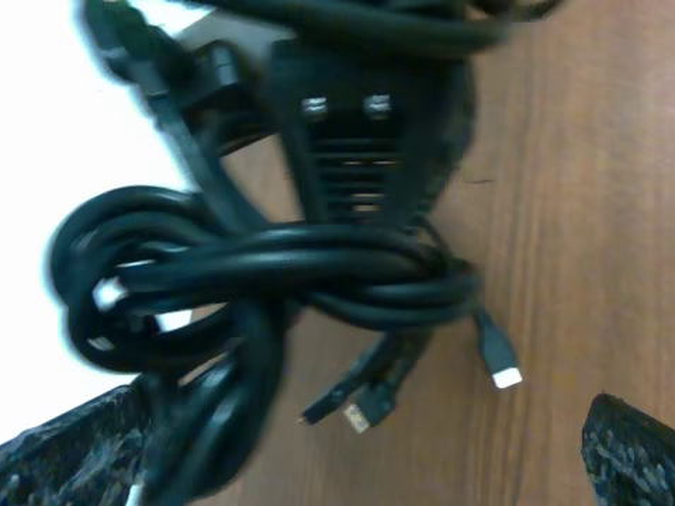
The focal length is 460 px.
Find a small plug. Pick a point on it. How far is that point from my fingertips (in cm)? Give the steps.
Where the fingertips would meet: pixel (368, 415), depth ≈ 9.5 cm
Small plug: pixel (495, 346), depth ≈ 30.9 cm
Forward = object depth - fingertip depth = 30.9 - 9.5 = 21.4 cm
Right of the fingertips ≈ 8.4 cm
Down from the fingertips ≈ 2.9 cm
Total distance = √(forward² + right² + down²) = √(21.4² + 8.4² + 2.9²) = 23.2 cm
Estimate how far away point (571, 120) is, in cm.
31.5
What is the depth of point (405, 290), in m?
0.094
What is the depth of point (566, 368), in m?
0.280
